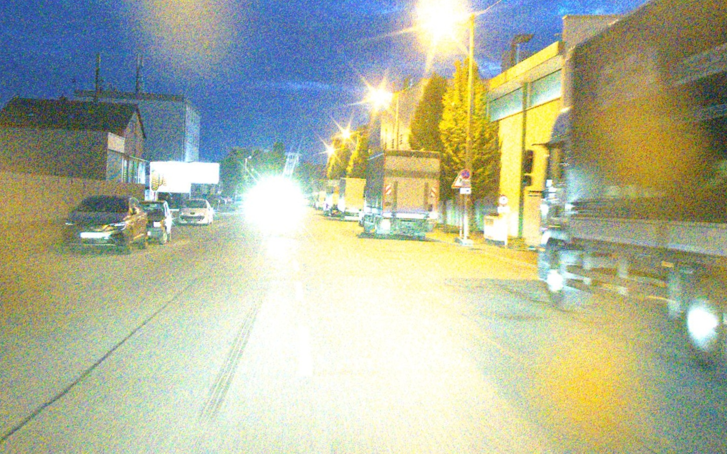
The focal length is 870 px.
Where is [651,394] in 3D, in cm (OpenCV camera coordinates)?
(244, 135, 737)

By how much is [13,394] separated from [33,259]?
14976 mm

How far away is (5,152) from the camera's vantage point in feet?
212

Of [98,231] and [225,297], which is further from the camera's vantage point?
[98,231]

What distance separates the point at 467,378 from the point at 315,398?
1622 millimetres

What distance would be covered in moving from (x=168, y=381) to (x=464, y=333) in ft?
13.6

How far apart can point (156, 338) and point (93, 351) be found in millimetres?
838

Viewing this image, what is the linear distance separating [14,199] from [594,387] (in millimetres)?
30687

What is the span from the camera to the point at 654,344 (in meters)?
9.96

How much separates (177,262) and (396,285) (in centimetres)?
662

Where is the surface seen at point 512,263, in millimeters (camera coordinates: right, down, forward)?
(4096, 958, 23937)

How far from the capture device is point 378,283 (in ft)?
54.8

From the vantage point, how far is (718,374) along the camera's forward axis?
8.21 metres

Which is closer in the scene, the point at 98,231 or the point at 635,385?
the point at 635,385

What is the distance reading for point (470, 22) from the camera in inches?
1575

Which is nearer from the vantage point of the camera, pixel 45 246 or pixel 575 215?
pixel 575 215

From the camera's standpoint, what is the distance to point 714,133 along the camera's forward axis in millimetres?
8347

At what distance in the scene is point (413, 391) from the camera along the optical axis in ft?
23.7

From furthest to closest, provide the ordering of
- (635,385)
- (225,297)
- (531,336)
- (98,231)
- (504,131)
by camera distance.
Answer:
(504,131), (98,231), (225,297), (531,336), (635,385)

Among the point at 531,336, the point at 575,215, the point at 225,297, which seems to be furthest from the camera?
the point at 225,297

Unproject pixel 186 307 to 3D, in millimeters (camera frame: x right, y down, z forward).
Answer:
(-2570, 1109, 12666)

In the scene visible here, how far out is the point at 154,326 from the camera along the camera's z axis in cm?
1067

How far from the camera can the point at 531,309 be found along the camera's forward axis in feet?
42.6
